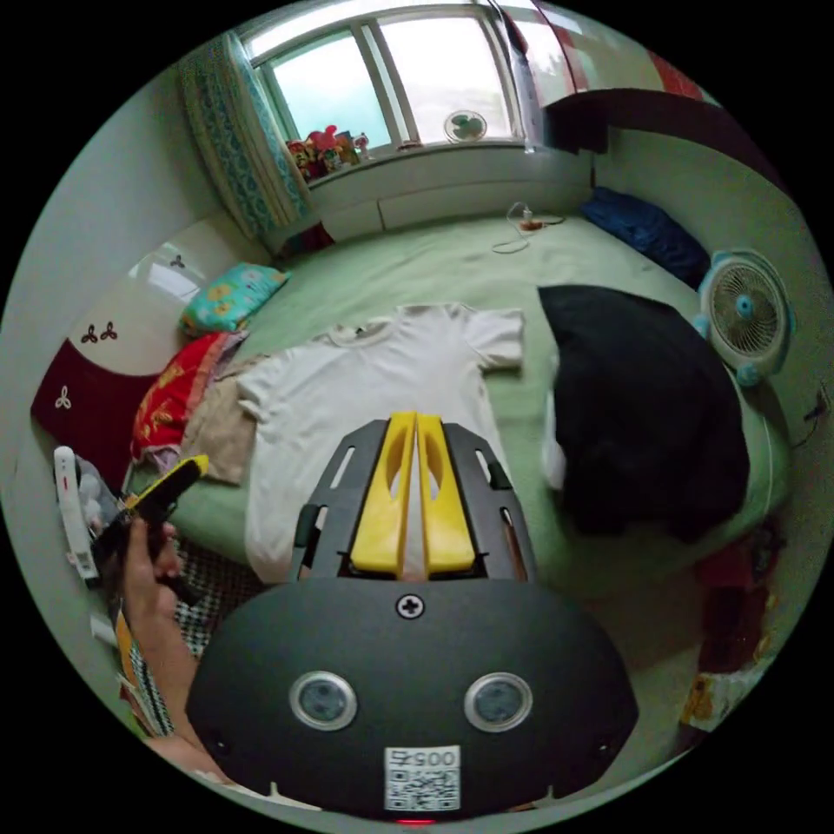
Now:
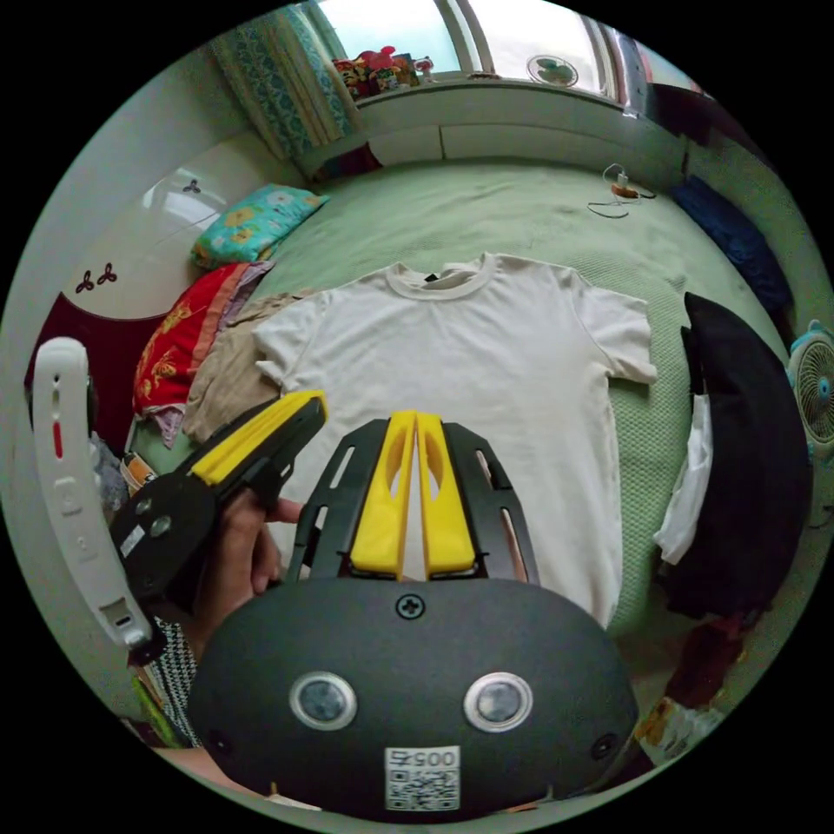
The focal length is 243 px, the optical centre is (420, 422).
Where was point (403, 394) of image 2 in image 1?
[340, 410]
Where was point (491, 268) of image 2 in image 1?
[400, 316]
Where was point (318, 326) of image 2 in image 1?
[283, 374]
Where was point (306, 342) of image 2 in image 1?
[274, 386]
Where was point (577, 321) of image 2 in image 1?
[460, 338]
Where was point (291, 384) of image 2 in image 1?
[265, 416]
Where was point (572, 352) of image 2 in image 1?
[455, 359]
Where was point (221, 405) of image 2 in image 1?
[212, 437]
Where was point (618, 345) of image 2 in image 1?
[492, 345]
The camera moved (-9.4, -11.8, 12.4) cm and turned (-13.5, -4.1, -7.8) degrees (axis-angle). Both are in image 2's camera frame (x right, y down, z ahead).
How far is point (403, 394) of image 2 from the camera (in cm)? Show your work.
Match in image 1: (340, 410)
Lens distortion: small
Corrected for the turn = (340, 410) rotated by (13.5, 4.1, 7.8) degrees = (362, 342)
Parallax in y = 342 - 394 = -52 px
Pixels from centre = 342 - 422 = -80 px
Depth = (focal length * move down - pixels from centre * move ahead) / parallax = (243 * (-11.8) - (-80) * 12.4) / (-52) = (-2867.4 - (-992)) / (-52) = -1875.4 / (-52) = 36.1 cm
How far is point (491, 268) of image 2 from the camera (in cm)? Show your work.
Match in image 1: (400, 316)
Lens distortion: too large to triangulate
Depth by eye: about 38.6 cm
